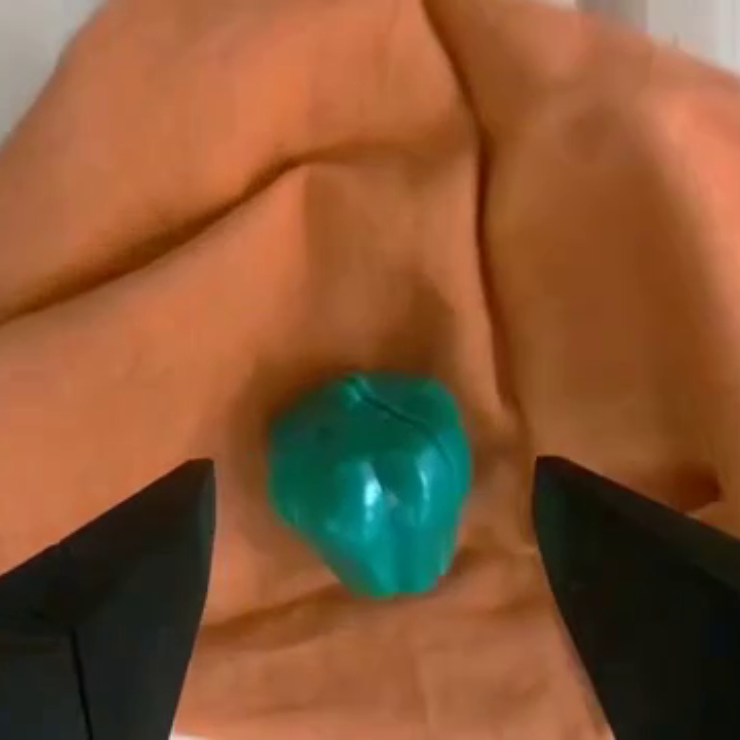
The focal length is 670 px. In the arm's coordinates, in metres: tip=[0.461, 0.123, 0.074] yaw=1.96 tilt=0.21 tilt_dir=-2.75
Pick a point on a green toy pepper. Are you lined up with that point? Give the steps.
Green toy pepper: at (368, 445)
Spot straight below the gripper: (369, 429)
Gap right in the image ≈ 0.000 m
Gap up in the image ≈ -0.003 m
Image right, in the arm's axes = (cos(yaw), sin(yaw)) = (cos(1.96), sin(1.96)) = (-0.379, 0.925)
Image up, in the arm's axes = (-sin(yaw), cos(yaw)) = (-0.925, -0.379)
Move = gap right · image right + gap up · image up = 0.000 · (-0.379, 0.925) + (-0.003) · (-0.925, -0.379) = (0.003, 0.001) m
Target = tip + move = (0.461, 0.123) + (0.003, 0.001) = (0.464, 0.124) m
Length of the move = √(0.003² + 0.001²) = 0.003 m
Lined up (within 0.02 m)? 0.003 < 0.02, so yes
